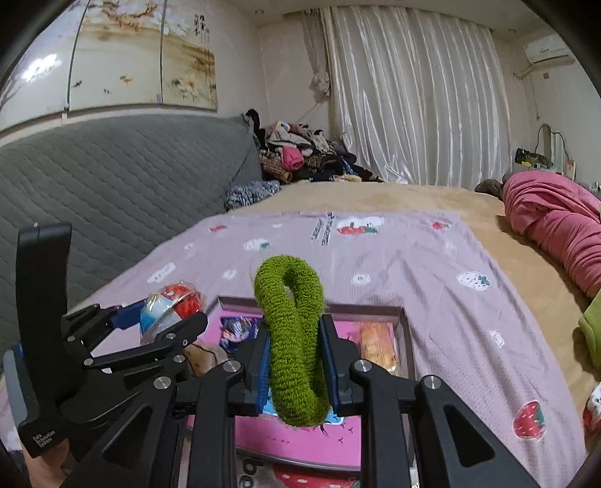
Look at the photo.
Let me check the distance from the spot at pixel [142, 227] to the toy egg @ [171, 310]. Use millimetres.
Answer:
736
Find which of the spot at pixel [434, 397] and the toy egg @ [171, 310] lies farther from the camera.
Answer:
toy egg @ [171, 310]
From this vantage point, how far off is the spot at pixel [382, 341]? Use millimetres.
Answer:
259
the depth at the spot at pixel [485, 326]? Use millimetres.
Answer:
255
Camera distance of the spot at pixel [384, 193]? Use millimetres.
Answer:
1096
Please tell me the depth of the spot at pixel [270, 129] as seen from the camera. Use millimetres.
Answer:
1791
